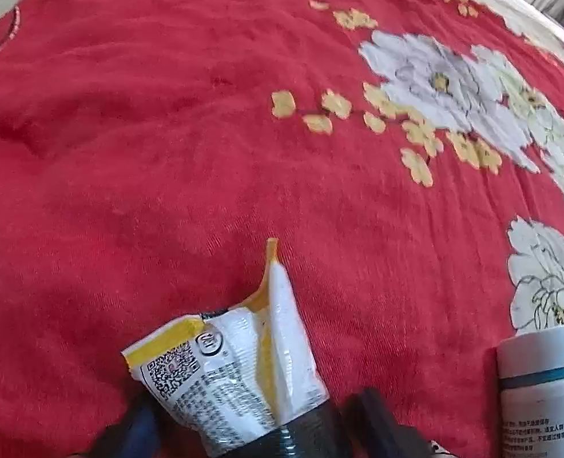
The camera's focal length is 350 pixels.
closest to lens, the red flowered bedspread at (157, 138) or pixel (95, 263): pixel (95, 263)
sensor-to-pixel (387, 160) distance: 17.1 cm
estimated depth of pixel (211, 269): 11.6 cm
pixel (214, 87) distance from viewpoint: 17.1 cm
